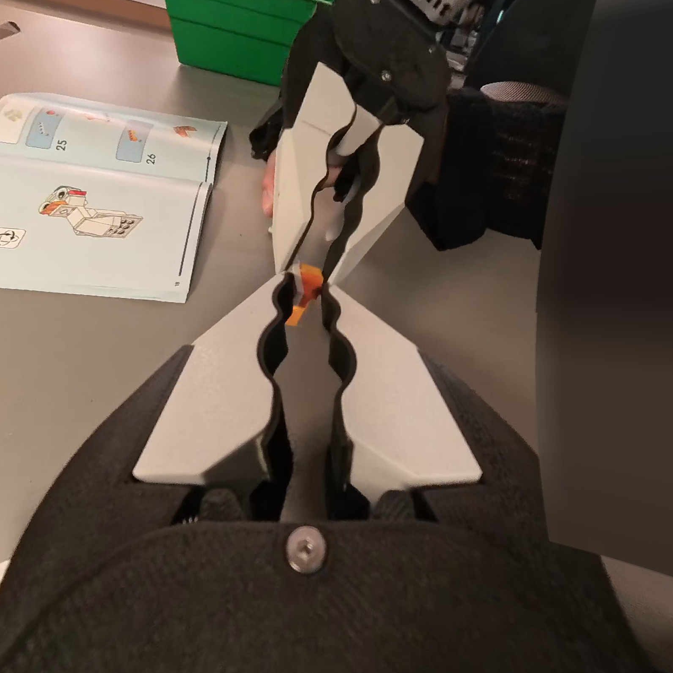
Question: I want to know how far the spot at (x=364, y=353) is from the camera. Give it in cm. Tell me briefly.
Answer: Maybe 9.6 centimeters.

Question: I want the one farther from the camera, the green bin at (x=256, y=13) or the open instruction booklet at (x=50, y=197). Tell me briefly.
Answer: I think the green bin.

Question: Ranking the spot at (x=398, y=2) and the spot at (x=266, y=353) by distance from the camera, which comes out farther? Tell me briefly.
Answer: It's the spot at (x=398, y=2).

Question: Is the spot at (x=68, y=293) further back in the scene than the spot at (x=507, y=98)?
Answer: no

Question: Measure how far the green bin at (x=256, y=13) and the spot at (x=507, y=98) are from each other. Give it in cm. Tell me briefly.
Answer: The distance is about 32.9 centimeters.

Question: Along the viewing direction, how far away is the spot at (x=168, y=61), in cm? Tell me briefly.
Answer: 40.5 centimeters from the camera.

Question: is the camera less than 30 centimeters away from the spot at (x=85, y=399)
Answer: yes

Question: Measure the open instruction booklet at (x=50, y=197) to the spot at (x=85, y=399), straight line. Give it in cm. Tell me briefly.
Answer: The distance is about 15.3 centimeters.

